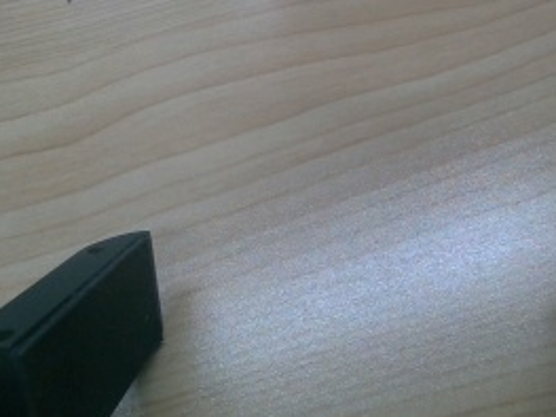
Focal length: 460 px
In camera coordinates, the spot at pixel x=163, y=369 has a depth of 4 in.
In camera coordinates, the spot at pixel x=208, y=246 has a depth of 4 in.
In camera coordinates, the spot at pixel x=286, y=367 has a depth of 4 in.
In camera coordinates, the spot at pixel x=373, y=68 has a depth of 5 in.
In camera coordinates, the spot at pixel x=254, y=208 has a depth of 5 in.
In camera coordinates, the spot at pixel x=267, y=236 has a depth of 4 in.
